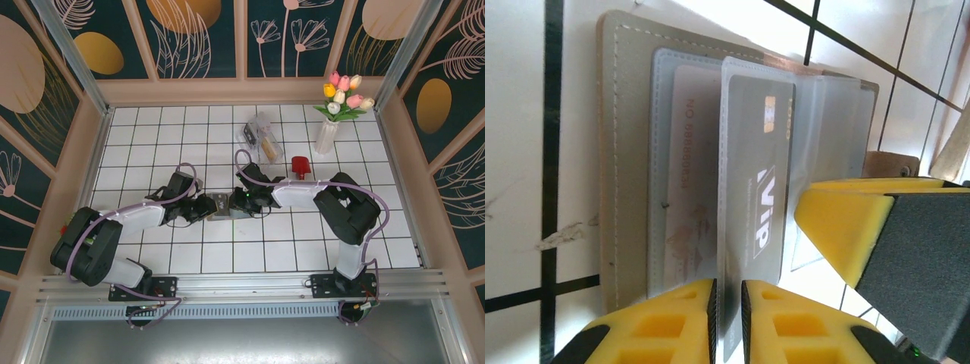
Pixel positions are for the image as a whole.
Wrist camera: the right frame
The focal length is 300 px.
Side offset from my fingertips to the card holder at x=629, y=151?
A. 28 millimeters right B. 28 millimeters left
B
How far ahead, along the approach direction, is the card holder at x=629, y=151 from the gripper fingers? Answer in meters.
0.010 meters
